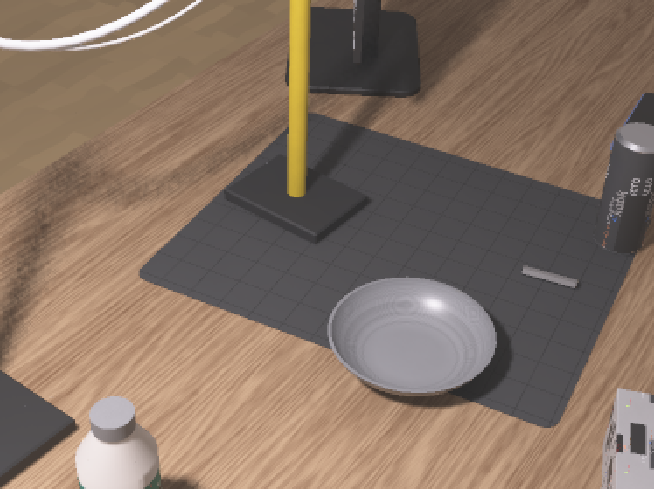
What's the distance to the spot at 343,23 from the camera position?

151.0 cm

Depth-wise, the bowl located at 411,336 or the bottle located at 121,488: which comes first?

the bottle

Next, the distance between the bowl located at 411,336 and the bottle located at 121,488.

34.4 cm

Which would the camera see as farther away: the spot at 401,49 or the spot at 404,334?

the spot at 401,49

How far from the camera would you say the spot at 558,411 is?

97.0 cm

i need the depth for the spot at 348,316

103.0 cm

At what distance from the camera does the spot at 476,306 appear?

102.8 cm

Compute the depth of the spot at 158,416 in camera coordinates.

95.7 cm

